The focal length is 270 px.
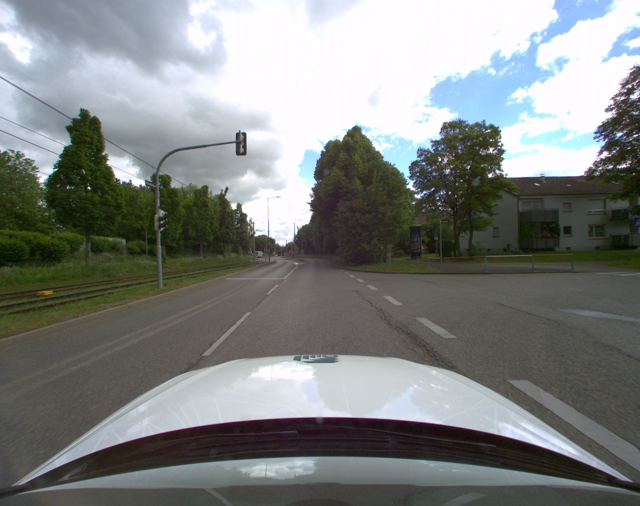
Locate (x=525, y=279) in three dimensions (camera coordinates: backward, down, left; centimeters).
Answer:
(-1330, 123, -969)

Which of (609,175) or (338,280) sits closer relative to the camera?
(338,280)

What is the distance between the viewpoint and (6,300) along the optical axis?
10.2 m

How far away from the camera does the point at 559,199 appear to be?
2979 centimetres

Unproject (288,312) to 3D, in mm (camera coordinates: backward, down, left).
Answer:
(-7069, 1510, 831)

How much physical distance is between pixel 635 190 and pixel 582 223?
183 inches

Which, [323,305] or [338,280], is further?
[338,280]

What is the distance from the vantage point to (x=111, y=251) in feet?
96.0

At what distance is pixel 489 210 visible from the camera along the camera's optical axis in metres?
30.2

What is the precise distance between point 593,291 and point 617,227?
31.0 meters

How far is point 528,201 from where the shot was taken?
30.2 m

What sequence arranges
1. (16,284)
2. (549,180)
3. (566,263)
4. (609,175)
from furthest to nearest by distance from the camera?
(549,180) → (609,175) → (566,263) → (16,284)

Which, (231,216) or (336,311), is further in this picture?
(231,216)

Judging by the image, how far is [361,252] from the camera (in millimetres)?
25710

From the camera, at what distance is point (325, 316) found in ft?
21.9

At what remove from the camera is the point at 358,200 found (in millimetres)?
25394

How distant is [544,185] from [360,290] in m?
32.8

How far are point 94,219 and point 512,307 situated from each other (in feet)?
76.5

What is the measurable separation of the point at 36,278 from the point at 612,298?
80.9ft

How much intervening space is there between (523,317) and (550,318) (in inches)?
19.1

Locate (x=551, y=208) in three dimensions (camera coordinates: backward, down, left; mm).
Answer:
(-29674, -4592, -24340)

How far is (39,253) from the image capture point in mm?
19917

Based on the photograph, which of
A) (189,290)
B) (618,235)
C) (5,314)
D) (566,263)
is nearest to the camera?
(5,314)
